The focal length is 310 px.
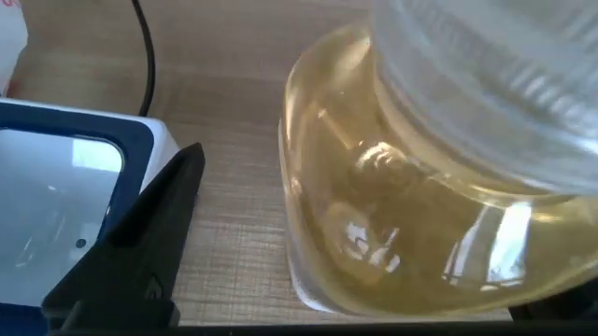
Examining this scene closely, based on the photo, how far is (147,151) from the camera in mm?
110

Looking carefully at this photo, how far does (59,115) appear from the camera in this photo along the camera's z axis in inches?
4.59

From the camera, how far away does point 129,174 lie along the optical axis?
4.18 inches

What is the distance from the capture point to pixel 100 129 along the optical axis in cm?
11.4

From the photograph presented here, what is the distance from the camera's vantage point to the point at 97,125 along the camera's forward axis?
0.374 feet

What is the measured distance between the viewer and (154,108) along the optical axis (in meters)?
0.208
